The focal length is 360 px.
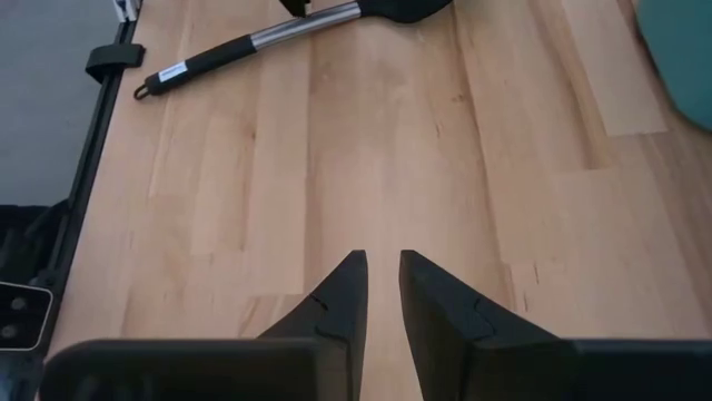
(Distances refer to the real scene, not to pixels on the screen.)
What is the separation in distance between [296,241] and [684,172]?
11.05 inches

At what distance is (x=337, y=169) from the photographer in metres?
0.289

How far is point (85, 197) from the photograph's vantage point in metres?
0.312

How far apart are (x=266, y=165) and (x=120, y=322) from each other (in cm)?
16.0

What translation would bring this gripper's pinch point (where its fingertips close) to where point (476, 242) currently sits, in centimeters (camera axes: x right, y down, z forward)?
(7.6, 1.0, 14.4)

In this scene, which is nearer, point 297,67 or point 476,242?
point 476,242

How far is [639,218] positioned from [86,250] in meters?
0.417

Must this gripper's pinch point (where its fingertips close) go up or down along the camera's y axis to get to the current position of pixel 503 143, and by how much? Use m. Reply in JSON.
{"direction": "up", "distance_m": 0.064}

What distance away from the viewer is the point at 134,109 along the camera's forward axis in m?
0.342

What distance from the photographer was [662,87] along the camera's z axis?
277 mm

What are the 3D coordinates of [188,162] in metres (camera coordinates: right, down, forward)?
(-0.142, -0.035, 0.311)

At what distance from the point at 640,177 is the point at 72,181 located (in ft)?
1.510

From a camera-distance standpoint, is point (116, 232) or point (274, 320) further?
point (116, 232)

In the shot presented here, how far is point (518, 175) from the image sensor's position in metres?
0.267

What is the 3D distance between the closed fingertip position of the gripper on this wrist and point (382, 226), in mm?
158

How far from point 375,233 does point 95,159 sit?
0.872ft

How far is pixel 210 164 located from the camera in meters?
0.307

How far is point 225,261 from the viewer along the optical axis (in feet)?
0.895

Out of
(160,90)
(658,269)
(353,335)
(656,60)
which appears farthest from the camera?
(160,90)

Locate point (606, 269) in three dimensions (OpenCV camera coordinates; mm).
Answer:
(167, 44, 235)

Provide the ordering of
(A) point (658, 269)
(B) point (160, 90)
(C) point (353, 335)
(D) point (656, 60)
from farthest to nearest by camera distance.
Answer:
(B) point (160, 90), (D) point (656, 60), (A) point (658, 269), (C) point (353, 335)

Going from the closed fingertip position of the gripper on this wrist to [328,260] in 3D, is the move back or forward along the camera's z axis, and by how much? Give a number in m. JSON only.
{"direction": "forward", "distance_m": 0.154}

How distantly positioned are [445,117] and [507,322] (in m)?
0.252

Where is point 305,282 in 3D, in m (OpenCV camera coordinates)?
(-0.034, 0.057, 0.259)

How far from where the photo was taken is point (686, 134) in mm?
261

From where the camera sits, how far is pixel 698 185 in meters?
0.247

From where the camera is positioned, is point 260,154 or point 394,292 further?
point 260,154
